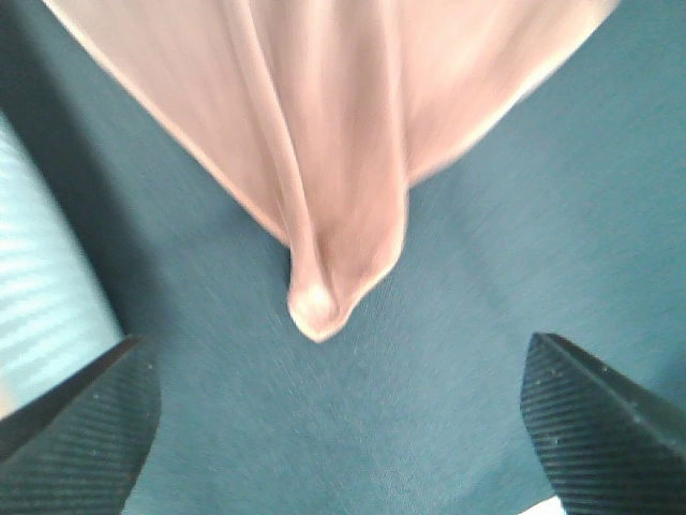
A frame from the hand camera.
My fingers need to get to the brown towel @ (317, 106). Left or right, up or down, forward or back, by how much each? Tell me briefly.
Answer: I'd say 1.2 cm to the left, 2.4 cm up and 27.8 cm forward.
